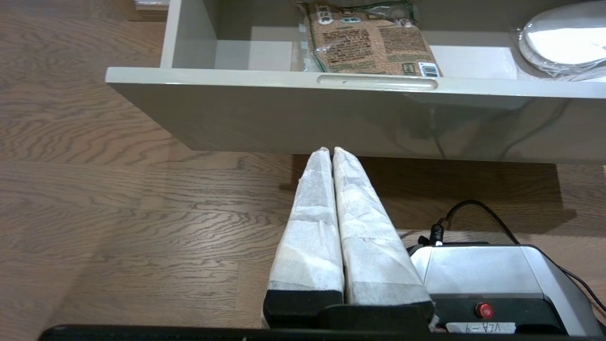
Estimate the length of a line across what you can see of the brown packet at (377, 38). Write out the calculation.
Actual size ≈ 18.8 cm
Edge pixels: (307, 39), (423, 38)
Size in pixels = √((423 - 307)² + (39 - 38)²) = 116 px
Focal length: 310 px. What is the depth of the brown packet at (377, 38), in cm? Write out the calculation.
Distance from the camera = focal length × actual size / size in pixels = 310 × 18.8 / 116 = 50.2 cm
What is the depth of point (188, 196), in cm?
91.8
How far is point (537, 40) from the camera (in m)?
0.525
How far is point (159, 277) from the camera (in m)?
0.866
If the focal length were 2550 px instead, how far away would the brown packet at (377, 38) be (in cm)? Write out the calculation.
Distance from the camera = focal length × actual size / size in pixels = 2550 × 18.8 / 116 = 413.3 cm
